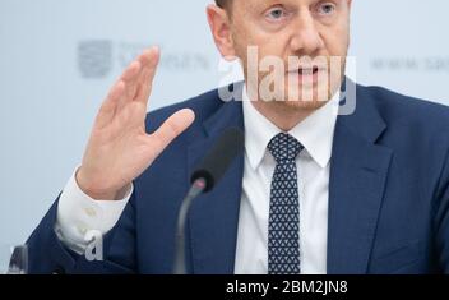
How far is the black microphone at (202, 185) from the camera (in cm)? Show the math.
Edges: (237, 127), (172, 273)
Real span parallel to the image plane ≈ 17.8 cm
Span in pixels = √((237 − 172)² + (273 − 127)²) = 160 px
Focal length ≈ 3880 px
Distance = focal length × real span ÷ span in pixels = 3880 × 17.8 ÷ 160 = 431.6 cm
